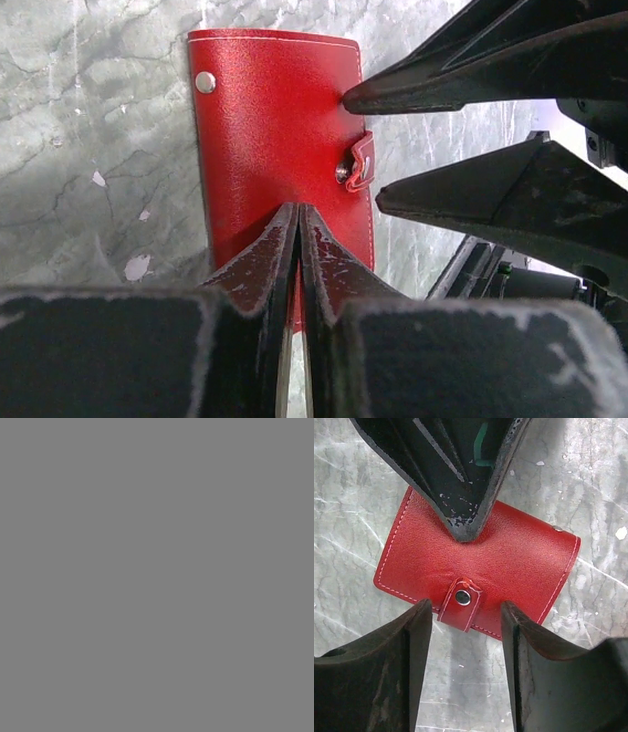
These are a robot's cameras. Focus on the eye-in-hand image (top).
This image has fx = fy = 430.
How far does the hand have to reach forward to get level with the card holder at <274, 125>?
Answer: 2.4 cm
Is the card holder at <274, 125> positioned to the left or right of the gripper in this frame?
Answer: left
